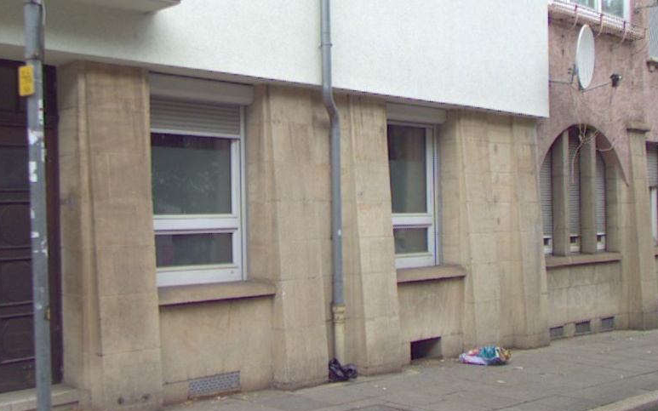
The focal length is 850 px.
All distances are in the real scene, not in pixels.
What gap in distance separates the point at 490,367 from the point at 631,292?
215 inches

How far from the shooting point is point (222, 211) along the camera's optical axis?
8172 mm

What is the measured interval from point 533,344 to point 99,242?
262 inches

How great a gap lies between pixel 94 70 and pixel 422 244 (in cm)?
537

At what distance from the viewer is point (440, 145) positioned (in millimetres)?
10720

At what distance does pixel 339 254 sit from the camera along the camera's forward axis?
8.72 m

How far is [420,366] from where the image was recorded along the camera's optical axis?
9.44m

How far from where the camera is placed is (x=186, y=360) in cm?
737

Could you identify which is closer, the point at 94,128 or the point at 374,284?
the point at 94,128

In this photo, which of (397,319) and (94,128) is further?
(397,319)

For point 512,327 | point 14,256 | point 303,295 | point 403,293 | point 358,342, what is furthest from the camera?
point 512,327

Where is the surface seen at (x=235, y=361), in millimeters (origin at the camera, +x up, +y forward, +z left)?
(-1395, 7776, 877)

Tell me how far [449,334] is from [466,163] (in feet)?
6.59

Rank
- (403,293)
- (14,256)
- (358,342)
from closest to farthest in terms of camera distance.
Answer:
(14,256) → (358,342) → (403,293)

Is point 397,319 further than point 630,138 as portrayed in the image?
No

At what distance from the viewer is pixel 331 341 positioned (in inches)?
346

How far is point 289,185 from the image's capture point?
8276 mm

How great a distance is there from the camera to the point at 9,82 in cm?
659

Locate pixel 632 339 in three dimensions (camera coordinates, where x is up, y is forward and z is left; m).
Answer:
(-1.81, 12.31, -4.17)

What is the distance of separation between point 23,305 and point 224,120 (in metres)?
2.65

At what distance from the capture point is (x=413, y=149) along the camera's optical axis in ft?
36.0

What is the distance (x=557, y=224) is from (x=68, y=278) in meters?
8.05

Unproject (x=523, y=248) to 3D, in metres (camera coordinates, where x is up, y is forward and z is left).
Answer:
(-0.54, 11.43, -2.51)
